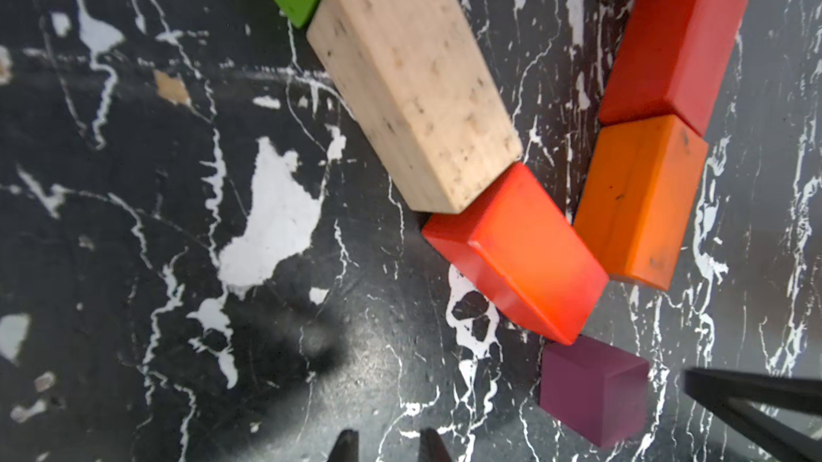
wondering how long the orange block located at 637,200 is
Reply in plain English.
That's around 60 millimetres.
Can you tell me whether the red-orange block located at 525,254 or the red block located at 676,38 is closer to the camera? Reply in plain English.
The red-orange block is the nearer one.
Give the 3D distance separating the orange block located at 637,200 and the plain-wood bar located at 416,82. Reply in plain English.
Around 98 millimetres.
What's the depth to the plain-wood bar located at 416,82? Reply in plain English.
Looks like 86 millimetres.
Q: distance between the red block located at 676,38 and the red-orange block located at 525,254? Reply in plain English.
Straight line: 102 millimetres.
